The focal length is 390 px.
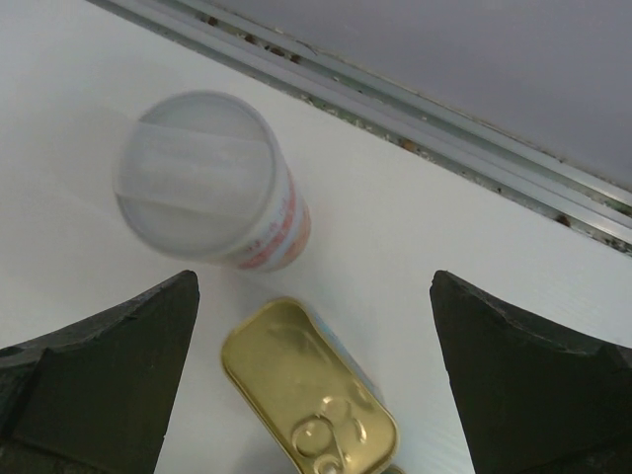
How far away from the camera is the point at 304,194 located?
26.7 centimetres

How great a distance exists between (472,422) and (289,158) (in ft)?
0.673

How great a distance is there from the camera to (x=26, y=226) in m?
0.281

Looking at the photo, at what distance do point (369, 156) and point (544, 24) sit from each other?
0.121 metres

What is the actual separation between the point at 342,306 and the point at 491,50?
7.11 inches

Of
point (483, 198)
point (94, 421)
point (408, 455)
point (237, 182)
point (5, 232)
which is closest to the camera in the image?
point (94, 421)

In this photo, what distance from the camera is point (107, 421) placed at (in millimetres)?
84

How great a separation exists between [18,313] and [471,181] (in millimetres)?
328

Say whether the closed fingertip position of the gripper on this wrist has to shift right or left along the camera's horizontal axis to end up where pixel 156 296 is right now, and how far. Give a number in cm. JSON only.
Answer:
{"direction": "left", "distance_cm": 4.6}

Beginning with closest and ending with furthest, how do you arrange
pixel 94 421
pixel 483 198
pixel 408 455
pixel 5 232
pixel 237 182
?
1. pixel 94 421
2. pixel 237 182
3. pixel 408 455
4. pixel 483 198
5. pixel 5 232

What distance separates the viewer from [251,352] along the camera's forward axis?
205mm

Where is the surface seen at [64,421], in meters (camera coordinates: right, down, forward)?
(-0.046, 0.034, 0.070)

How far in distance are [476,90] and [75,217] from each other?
11.76 inches

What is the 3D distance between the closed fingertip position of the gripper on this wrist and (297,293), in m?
0.110

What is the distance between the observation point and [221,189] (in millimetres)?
143

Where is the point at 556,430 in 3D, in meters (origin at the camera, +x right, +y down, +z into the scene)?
(0.045, 0.037, 0.073)

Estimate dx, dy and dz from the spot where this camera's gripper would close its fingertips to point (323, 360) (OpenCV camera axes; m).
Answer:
(0.004, 0.048, 0.051)

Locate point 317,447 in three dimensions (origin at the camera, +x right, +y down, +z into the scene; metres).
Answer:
(-0.001, 0.107, 0.194)

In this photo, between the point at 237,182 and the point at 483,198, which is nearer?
the point at 237,182

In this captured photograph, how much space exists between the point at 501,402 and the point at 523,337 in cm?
2.0

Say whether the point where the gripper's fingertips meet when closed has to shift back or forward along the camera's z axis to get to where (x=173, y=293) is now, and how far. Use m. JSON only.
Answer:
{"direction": "back", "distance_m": 0.028}

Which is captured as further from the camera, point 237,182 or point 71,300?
point 71,300

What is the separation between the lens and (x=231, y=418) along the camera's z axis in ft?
0.811

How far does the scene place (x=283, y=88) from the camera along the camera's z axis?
298 millimetres

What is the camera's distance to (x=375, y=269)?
25.5cm

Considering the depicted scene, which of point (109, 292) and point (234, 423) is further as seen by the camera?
point (109, 292)

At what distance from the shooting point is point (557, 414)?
0.238ft
